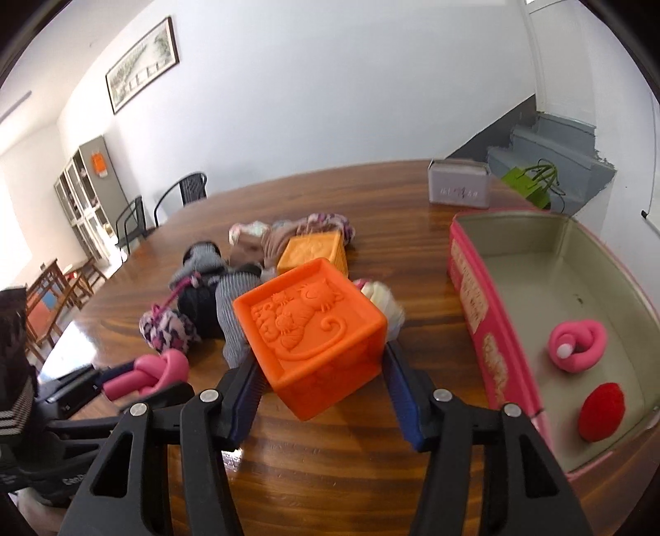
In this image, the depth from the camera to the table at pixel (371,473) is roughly 0.121 m.
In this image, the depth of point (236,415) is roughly 0.068 m.
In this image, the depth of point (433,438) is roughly 0.060 m.
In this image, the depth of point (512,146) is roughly 1.270 m.
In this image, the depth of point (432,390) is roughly 0.078 m.
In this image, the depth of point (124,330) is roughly 0.293 m.
